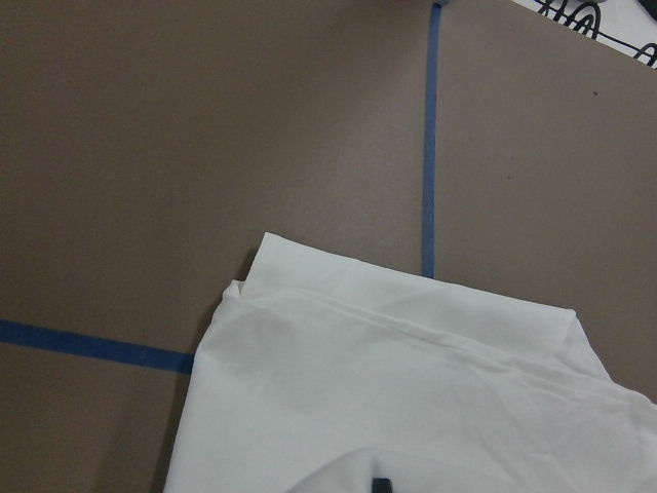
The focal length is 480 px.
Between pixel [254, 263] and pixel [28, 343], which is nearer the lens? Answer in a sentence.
Pretty sure it's pixel [28, 343].
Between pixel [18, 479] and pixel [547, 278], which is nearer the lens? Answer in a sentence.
Pretty sure it's pixel [18, 479].
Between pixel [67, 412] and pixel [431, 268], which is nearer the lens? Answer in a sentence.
Pretty sure it's pixel [67, 412].
